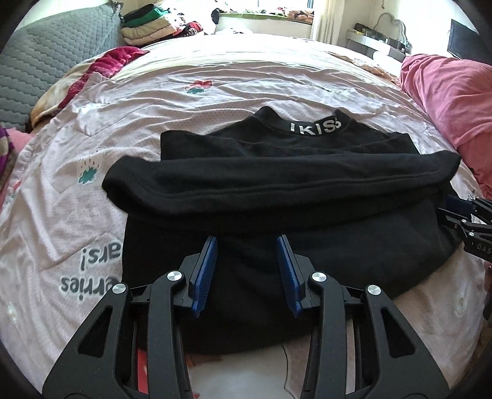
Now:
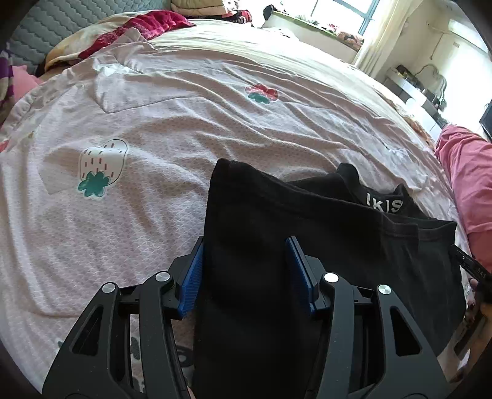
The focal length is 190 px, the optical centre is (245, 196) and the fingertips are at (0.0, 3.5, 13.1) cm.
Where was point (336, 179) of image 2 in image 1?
[249, 119]
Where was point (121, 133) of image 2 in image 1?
[101, 143]
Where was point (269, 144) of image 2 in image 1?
[195, 115]
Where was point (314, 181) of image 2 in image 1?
[230, 127]
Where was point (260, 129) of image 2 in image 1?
[192, 109]
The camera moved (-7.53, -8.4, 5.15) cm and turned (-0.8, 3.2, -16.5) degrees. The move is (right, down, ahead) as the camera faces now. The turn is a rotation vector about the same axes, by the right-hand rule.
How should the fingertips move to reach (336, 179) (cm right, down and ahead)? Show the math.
Same point in image 1: (249, 119)
Lens distortion: too large to triangulate
Depth by eye ≈ 18.8 cm
Right of the camera ≈ 9.8 cm
Down from the camera ≈ -1.8 cm
From the fingertips = (right, down, depth) − fingertips = (9.8, -1.8, 18.8) − (0.0, 3.5, 13.1) = (9.8, -5.3, 5.7) cm
Is that point where the fingertips would close? no
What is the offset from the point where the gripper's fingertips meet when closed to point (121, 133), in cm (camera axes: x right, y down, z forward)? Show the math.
Same point in image 1: (101, 143)
Lens distortion: too large to triangulate
Depth by eye ≈ 16.9 cm
Right of the camera ≈ -13.7 cm
Down from the camera ≈ -7.0 cm
From the fingertips = (right, down, depth) − fingertips = (-13.7, -7.0, 16.9) − (0.0, 3.5, 13.1) = (-13.7, -10.5, 3.8) cm
Is that point where the fingertips would close? no
